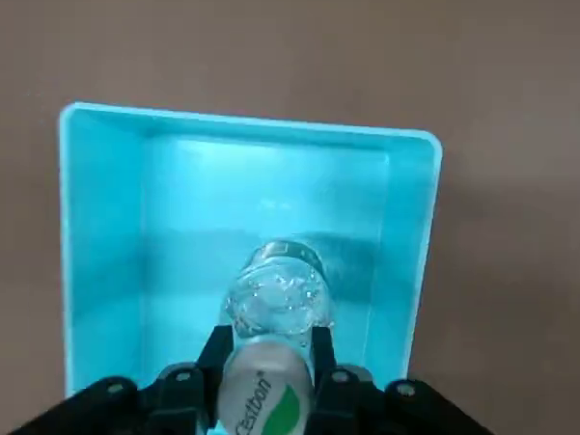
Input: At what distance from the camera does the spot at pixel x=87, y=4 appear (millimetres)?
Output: About 326 millimetres
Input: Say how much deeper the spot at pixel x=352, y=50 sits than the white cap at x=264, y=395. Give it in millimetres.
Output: About 205 millimetres
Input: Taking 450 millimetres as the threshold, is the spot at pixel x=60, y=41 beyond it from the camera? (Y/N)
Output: N
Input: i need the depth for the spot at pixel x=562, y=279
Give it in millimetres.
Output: About 343 millimetres
